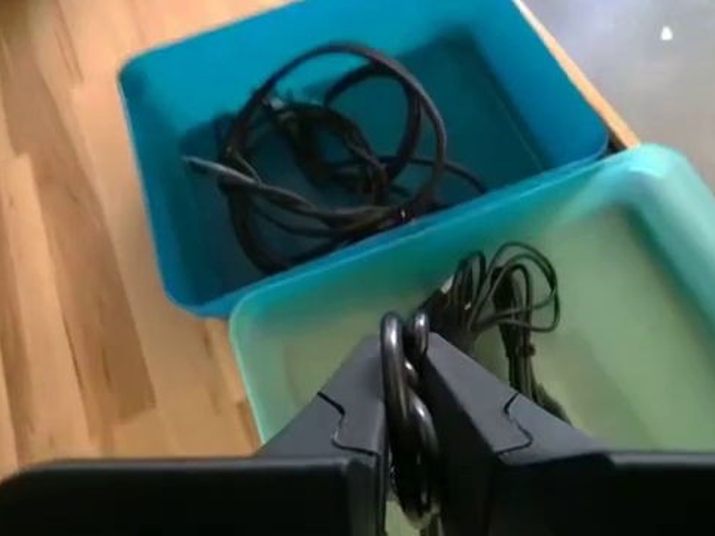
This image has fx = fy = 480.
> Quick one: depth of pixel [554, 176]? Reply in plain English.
Pixel [554, 176] appears at a camera distance of 0.256 m.
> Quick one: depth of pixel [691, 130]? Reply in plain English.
Pixel [691, 130] appears at a camera distance of 1.309 m.
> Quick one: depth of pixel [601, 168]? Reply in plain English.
Pixel [601, 168] appears at a camera distance of 0.262 m.
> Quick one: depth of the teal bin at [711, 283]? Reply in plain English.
The teal bin at [711, 283] appears at a camera distance of 0.263 m.
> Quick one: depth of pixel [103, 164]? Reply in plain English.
Pixel [103, 164] appears at a camera distance of 0.370 m.
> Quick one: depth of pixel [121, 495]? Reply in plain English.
Pixel [121, 495] appears at a camera distance of 0.036 m.
